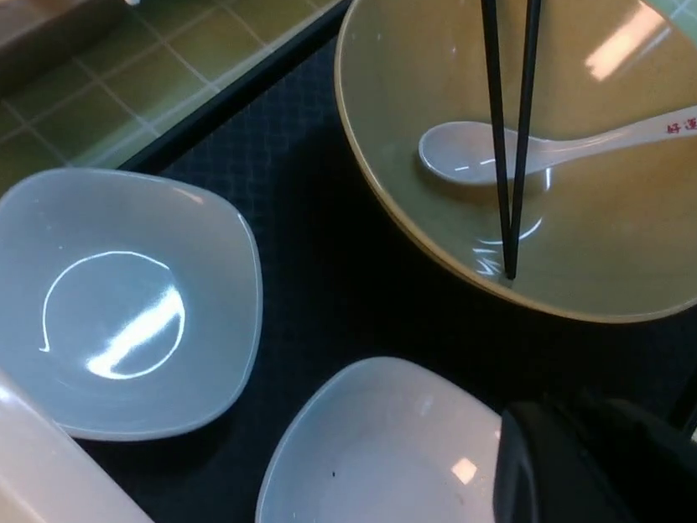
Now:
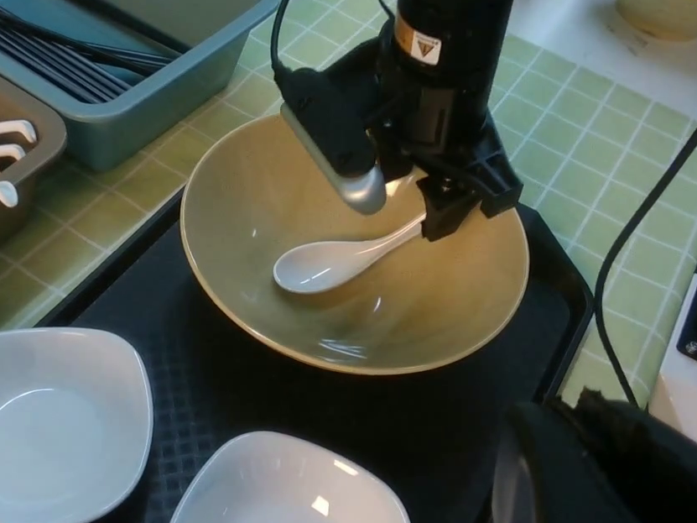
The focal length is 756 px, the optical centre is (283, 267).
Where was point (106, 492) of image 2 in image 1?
[200, 402]
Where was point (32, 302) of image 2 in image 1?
[114, 134]
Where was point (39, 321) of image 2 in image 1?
[125, 162]
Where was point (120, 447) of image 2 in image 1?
[217, 344]
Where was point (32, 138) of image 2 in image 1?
out of view
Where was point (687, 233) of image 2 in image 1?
out of view
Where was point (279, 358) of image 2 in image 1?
[412, 264]
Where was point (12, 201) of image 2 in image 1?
out of view
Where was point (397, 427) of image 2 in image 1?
[544, 375]
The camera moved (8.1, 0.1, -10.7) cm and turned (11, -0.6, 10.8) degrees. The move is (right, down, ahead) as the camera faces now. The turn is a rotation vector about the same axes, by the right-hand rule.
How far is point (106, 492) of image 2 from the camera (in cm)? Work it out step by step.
In image 1: (200, 402)
Lens distortion: small
Without the rotation = (200, 402) rotated by (-11, 0.6, -10.8) degrees = (246, 572)
Shift in x = 246 - 106 = 140 px
Pixels from centre = 246 - 283 = -37 px
Depth = (focal length × move right - pixels from centre × move ahead) / shift = (756 × 8.1 - (-37) × (-10.7)) / 140 = (6123.6 - 395.9) / 140 = 5727.7 / 140 = 40.9 cm
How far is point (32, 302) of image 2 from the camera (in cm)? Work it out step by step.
In image 1: (114, 134)
Lens distortion: small
Without the rotation = (114, 134) rotated by (-11, 0.6, -10.8) degrees = (116, 312)
Shift in x = 116 - 32 = 84 px
Pixels from centre = 116 - 283 = -167 px
Depth = (focal length × move right - pixels from centre × move ahead) / shift = (756 × 8.1 - (-167) × (-10.7)) / 84 = (6123.6 - 1786.9) / 84 = 4336.7 / 84 = 51.6 cm
